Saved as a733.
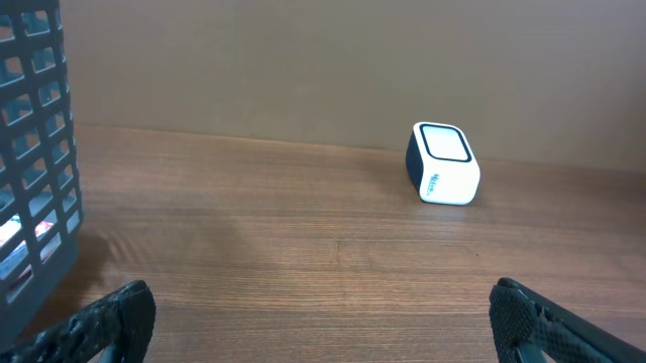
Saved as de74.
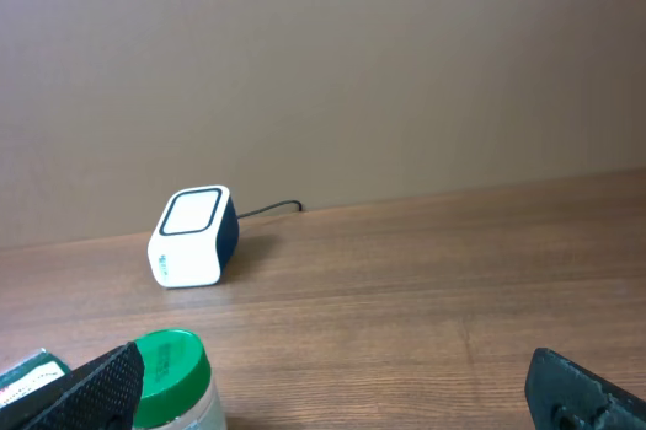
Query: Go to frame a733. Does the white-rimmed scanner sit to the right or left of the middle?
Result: right
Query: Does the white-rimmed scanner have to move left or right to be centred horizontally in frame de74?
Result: right
